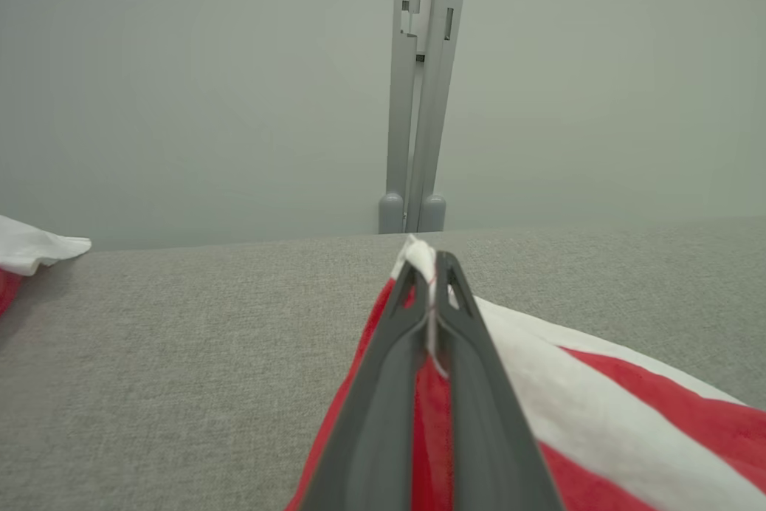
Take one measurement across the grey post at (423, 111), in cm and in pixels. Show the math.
Real span ≈ 7.9 cm
Endpoints: (389, 109), (445, 113)
Apparent span = √((445 − 389)² + (113 − 109)²) = 56 px
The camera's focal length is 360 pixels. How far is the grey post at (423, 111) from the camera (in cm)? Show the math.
Distance = focal length × real span / apparent span = 360 × 7.9 / 56 = 50.8 cm
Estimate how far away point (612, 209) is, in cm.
68.5
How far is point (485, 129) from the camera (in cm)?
53.4
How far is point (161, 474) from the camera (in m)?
0.130
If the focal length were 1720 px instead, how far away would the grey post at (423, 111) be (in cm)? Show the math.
Distance = focal length × real span / apparent span = 1720 × 7.9 / 56 = 242.6 cm
